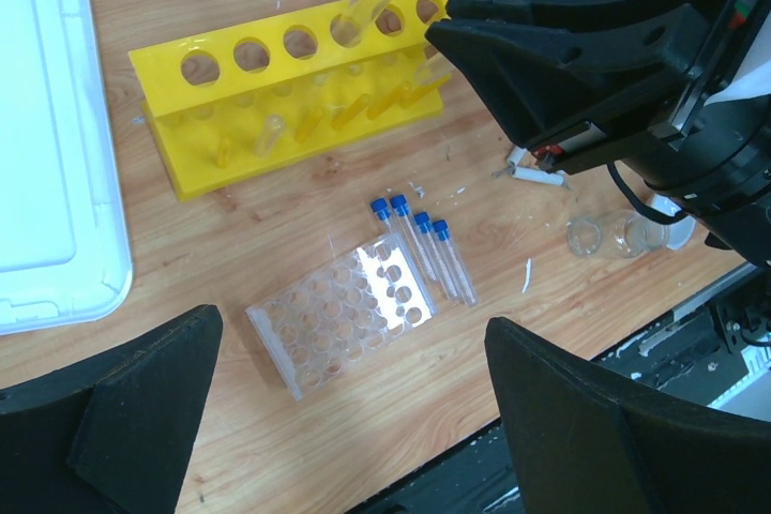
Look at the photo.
(1) Where is the white lid at (5, 192) left-right relative to the gripper fingers, and how far, in millimeters? Return JSON. Use signs: + is left.
Solution: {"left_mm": 239}
(2) If we only count the gripper's forward direction, how far is the white lid at (5, 192) from the fingertips, in millimeters? Return JSON.
Solution: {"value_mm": 151}
(3) What distance is the glossy yellow rack at (330, 90) from the robot's fingertips, in millimeters? Return JSON.
Solution: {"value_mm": 233}
